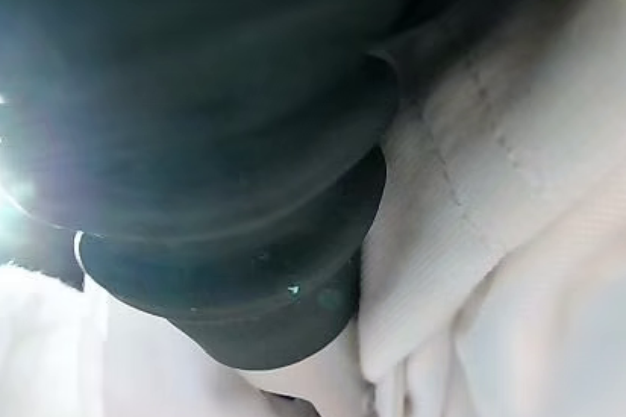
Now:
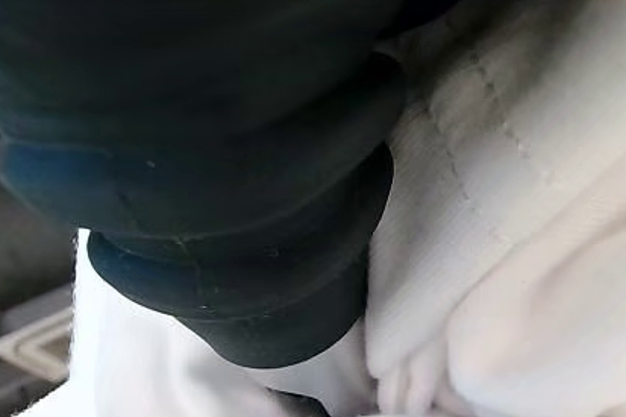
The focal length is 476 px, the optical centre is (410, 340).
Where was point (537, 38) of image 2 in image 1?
moved
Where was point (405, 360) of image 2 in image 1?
moved
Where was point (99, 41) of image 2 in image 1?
on the gripper
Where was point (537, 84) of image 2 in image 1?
moved
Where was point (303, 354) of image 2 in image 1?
on the gripper
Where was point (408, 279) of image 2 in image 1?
moved
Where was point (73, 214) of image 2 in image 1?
on the gripper
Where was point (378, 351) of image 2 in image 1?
moved
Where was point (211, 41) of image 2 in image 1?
on the gripper
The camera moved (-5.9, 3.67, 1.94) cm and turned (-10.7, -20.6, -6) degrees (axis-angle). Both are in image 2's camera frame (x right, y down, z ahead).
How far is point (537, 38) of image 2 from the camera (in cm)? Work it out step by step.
Match in image 1: it moved, so can't triangulate
Estimated depth ≈ 7.1 cm
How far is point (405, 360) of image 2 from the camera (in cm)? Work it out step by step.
Match in image 1: it moved, so can't triangulate
Estimated depth ≈ 7.4 cm
